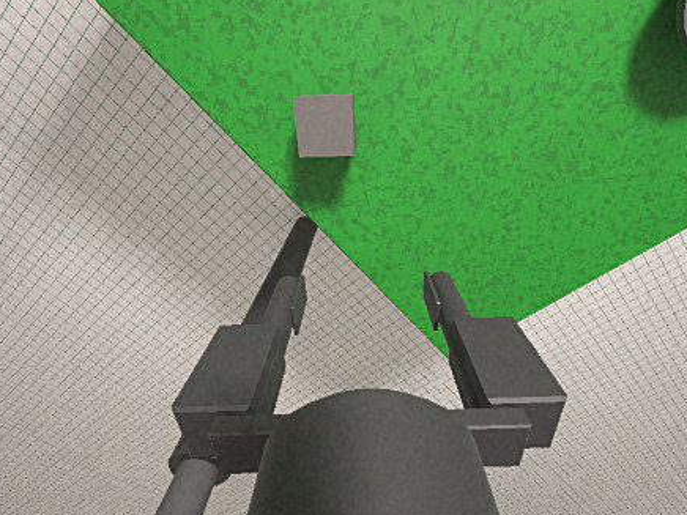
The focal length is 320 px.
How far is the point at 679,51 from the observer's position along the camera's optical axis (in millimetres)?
222

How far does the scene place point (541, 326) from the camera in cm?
143.3

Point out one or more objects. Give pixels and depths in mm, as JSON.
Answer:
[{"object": "block", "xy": [325, 125], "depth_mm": 228}]

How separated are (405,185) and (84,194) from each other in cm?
145.1

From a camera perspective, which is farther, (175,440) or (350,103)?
(175,440)

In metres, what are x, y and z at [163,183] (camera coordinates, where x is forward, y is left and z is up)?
(1.233, 0.672, 0.280)

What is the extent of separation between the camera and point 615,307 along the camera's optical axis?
4.459 ft

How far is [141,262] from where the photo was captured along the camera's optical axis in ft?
4.622

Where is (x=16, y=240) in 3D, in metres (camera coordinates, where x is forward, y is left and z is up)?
(1.397, 1.340, 0.075)

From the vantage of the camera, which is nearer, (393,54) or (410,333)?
(393,54)

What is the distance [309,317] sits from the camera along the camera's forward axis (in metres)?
1.493

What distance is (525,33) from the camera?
0.225 metres

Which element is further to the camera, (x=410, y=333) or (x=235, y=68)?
(x=410, y=333)

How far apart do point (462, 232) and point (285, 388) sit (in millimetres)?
1641

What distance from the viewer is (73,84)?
1090 millimetres

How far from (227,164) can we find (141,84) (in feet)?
1.161

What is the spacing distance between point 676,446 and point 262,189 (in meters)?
2.641

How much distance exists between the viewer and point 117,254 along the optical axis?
1398 millimetres
